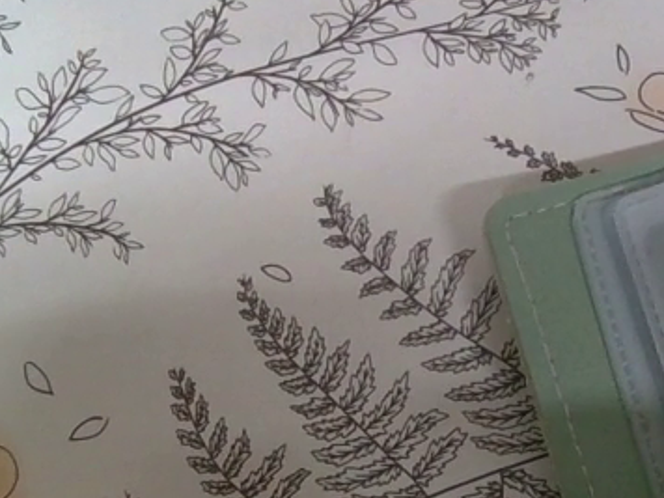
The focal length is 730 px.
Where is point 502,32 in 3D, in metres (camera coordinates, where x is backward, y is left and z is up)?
(-0.121, -0.028, 0.036)

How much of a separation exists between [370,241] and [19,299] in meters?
0.06

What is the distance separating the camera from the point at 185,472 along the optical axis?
0.374ft

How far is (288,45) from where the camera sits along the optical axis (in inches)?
5.06

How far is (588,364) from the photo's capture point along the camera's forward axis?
0.325 feet

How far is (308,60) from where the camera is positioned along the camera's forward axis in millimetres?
127

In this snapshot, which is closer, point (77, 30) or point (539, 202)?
point (539, 202)

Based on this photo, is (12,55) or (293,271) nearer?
(293,271)

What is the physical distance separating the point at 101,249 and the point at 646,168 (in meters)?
0.09

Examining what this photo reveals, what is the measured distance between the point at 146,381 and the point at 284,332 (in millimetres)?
24

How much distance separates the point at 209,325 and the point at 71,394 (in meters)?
0.03

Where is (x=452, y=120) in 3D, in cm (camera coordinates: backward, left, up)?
(-11.9, -2.0, 2.1)

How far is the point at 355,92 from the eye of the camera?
0.12 metres

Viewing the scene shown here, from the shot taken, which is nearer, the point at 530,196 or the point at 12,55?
the point at 530,196

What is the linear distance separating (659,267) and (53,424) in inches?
3.82

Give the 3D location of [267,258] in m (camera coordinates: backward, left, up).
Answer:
(-0.120, 0.010, -0.002)

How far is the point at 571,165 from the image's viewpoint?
0.372 feet

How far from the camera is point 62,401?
0.397ft

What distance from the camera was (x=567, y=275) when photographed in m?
0.10

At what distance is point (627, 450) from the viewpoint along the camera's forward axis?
0.09 metres
